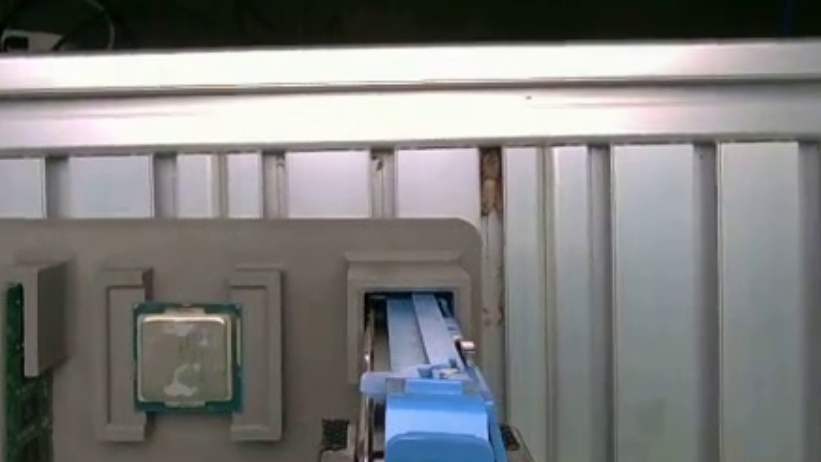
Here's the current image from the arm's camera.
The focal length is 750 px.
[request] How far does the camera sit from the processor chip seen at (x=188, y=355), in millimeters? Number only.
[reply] 251
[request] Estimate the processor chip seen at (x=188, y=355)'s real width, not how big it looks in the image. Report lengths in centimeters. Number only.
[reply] 3.7
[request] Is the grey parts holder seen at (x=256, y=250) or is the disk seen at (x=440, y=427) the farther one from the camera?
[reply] grey parts holder
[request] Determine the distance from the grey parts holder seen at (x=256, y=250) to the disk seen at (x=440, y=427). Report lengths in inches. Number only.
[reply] 5.7
